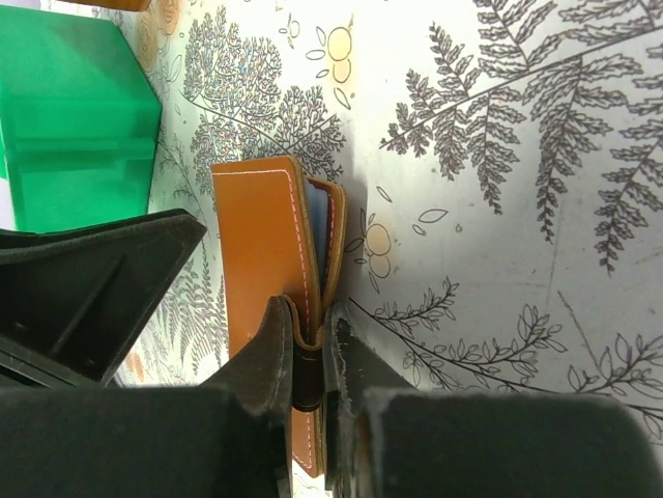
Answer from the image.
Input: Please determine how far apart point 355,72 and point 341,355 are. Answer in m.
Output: Around 0.083 m
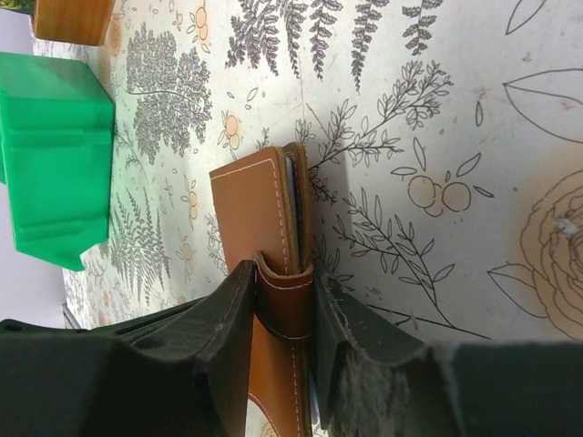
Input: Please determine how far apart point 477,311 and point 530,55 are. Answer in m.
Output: Around 0.064 m
